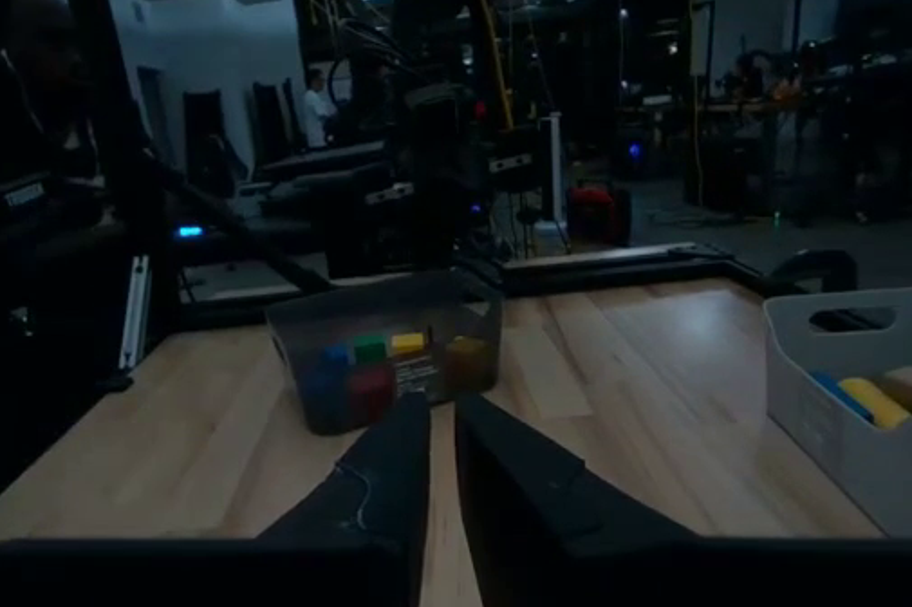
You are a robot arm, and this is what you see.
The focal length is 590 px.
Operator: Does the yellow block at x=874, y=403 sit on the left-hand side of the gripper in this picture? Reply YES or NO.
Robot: NO
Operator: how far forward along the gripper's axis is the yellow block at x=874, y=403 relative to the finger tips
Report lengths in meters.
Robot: 0.228
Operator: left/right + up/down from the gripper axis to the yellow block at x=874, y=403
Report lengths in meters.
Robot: 0.296 right, 0.125 down
